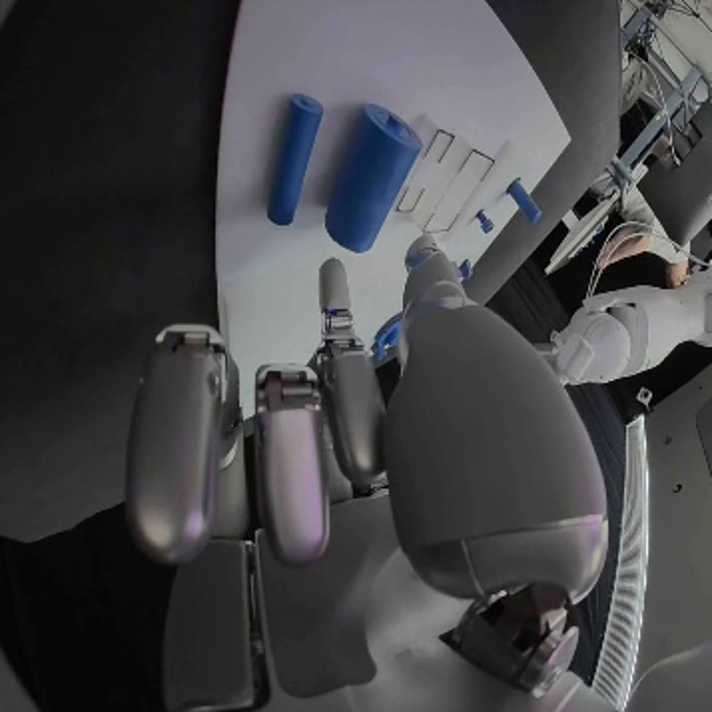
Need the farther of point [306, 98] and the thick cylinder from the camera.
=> the thick cylinder
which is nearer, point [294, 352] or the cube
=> cube not found
